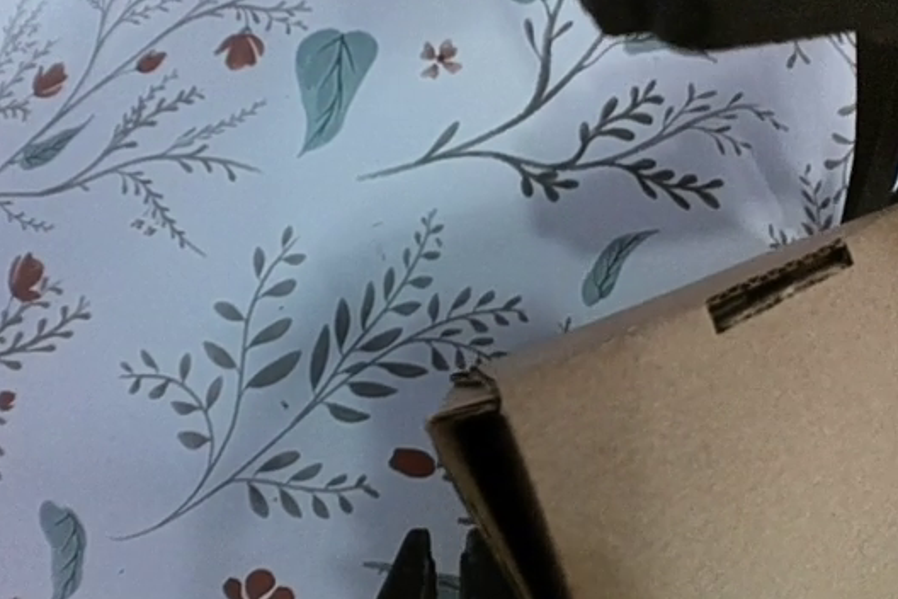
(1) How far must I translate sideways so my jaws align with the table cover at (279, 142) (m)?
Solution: 0.039 left
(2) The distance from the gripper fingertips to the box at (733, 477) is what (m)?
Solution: 0.051
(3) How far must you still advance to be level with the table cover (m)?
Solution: 0.065
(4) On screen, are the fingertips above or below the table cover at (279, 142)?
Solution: below
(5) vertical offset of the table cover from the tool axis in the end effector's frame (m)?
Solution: 0.057 up
